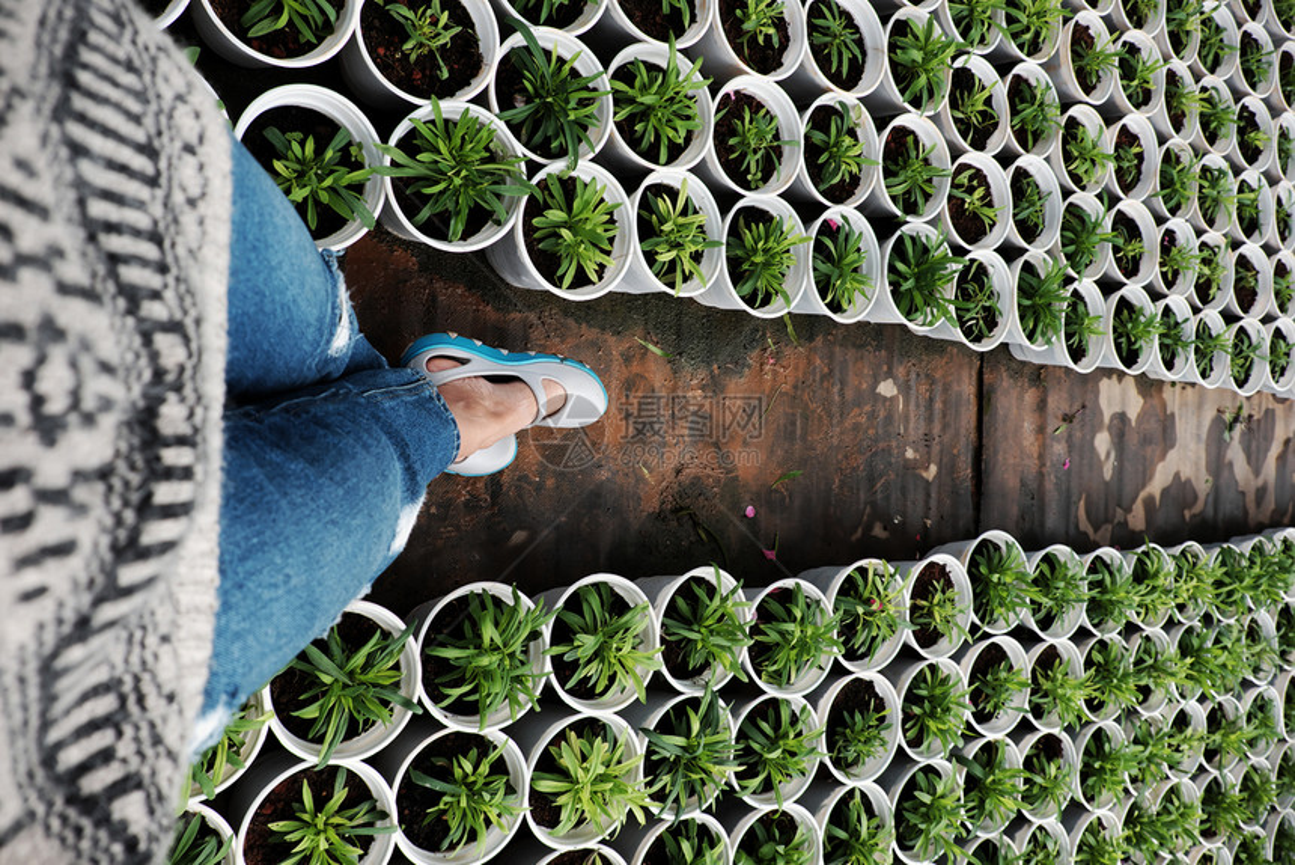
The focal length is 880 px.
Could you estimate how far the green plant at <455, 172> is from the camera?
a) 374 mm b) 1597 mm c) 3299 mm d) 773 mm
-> d
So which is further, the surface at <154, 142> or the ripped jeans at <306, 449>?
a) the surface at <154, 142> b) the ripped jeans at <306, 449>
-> b
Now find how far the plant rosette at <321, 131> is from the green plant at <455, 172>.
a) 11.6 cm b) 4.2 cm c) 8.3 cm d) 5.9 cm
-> a
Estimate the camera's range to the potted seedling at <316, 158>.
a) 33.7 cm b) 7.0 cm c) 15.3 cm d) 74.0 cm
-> d
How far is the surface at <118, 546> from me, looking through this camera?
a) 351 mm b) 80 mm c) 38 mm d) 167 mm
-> a
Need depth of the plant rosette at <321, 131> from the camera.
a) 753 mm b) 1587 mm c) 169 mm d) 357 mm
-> a
